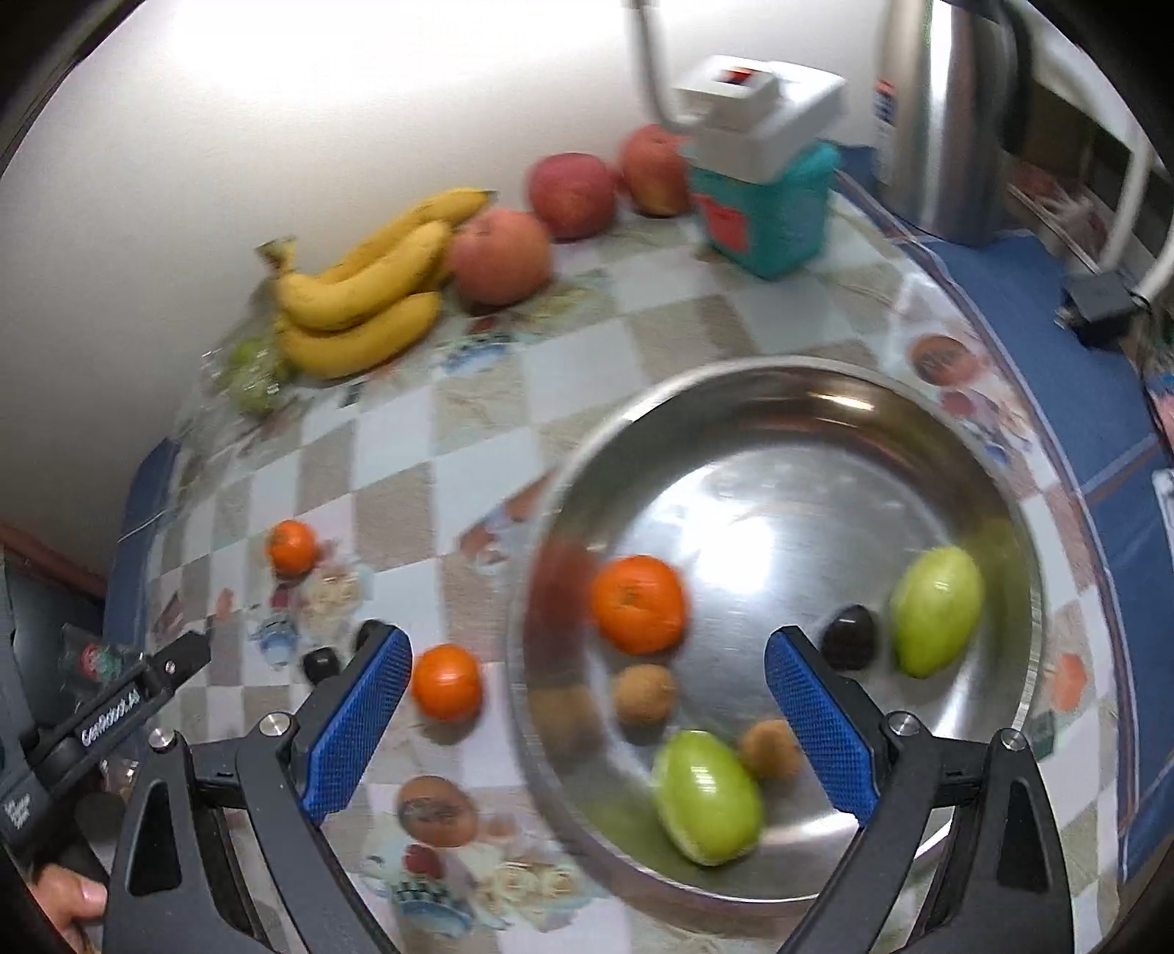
If the box drawn around the dark plum is expanded until it covers the orange tangerine seen at 636,602 too, which vertical edge of the box stays where it was, the right or left one? right
To set a sponge in the same half of the image as the dark plum, should the robot put it in the left or right half? right
